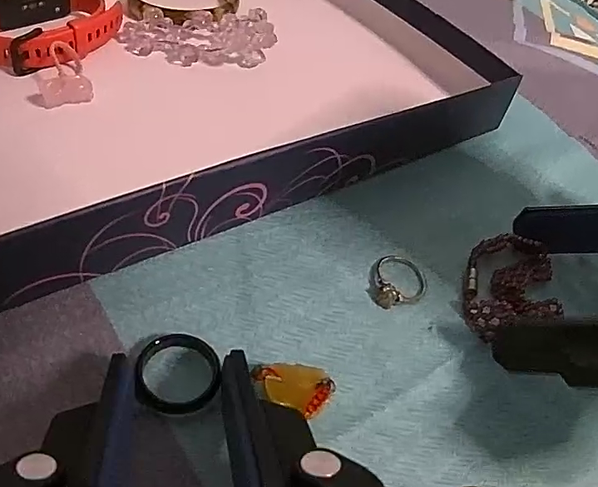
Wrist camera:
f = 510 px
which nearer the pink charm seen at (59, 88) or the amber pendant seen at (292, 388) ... amber pendant
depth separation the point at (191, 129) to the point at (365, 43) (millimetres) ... 77
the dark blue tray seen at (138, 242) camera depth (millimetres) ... 140
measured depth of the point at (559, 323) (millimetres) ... 132
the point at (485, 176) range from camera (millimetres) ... 214
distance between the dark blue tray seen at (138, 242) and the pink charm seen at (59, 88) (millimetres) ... 88
